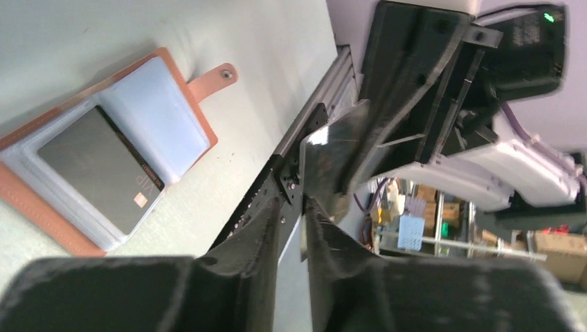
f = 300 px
From the lens, the card holder seen at (163, 113) is about 247 millimetres away.
The difference in camera distance, point (115, 52) minus point (29, 225), is 41 millimetres.
Of the table seen at (242, 41) and the black credit card seen at (104, 169), the one sitting further away is the table.
In the comparison between point (344, 59) and point (433, 132), the closer to the camera is point (433, 132).
From the table seen at (242, 41) to the black credit card seen at (104, 169) it is 228 millimetres.
Of point (473, 201) and point (314, 126), the one nearer the lens is point (473, 201).
Along the camera's viewing axis, point (71, 246) is 205 millimetres out.
The Euclidean distance from the card holder seen at (163, 113) to point (344, 59) measures 512 millimetres.
